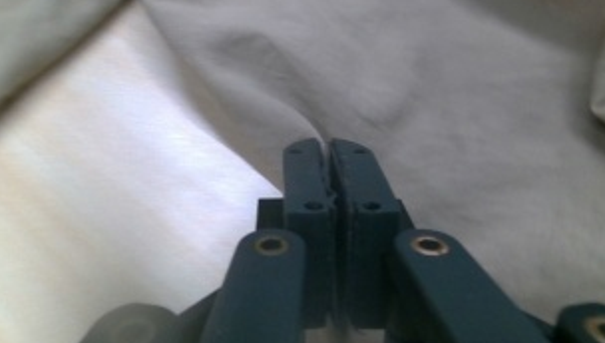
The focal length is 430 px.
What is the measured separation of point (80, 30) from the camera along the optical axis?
14.1 cm

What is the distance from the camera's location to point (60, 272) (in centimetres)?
11.2

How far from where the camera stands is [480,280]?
2.46 inches

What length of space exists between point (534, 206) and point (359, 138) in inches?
1.70

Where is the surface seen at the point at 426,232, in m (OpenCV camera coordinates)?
(0.021, 0.010, 0.074)

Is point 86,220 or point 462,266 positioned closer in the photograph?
point 462,266

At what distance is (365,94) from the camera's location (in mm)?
118

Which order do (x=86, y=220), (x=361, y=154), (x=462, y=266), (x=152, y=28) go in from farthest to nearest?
(x=152, y=28) > (x=86, y=220) > (x=361, y=154) > (x=462, y=266)

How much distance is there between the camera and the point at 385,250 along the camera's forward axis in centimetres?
7.8

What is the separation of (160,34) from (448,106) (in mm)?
95

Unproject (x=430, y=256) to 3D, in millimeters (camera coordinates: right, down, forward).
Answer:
(20, 13, 68)

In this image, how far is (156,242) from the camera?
117 millimetres

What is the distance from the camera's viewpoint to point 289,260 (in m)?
0.066

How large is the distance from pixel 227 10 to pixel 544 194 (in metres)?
0.107

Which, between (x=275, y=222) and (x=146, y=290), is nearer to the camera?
(x=275, y=222)

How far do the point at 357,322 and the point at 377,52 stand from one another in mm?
81

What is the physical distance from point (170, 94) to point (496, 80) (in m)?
0.095

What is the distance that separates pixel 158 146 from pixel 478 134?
3.28 inches

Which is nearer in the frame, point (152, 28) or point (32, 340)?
point (32, 340)

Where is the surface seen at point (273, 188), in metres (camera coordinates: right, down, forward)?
(-0.007, 0.004, 0.103)

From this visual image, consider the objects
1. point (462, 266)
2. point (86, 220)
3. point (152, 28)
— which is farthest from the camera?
point (152, 28)

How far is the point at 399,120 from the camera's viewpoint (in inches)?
4.52

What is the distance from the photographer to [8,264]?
11.3 cm
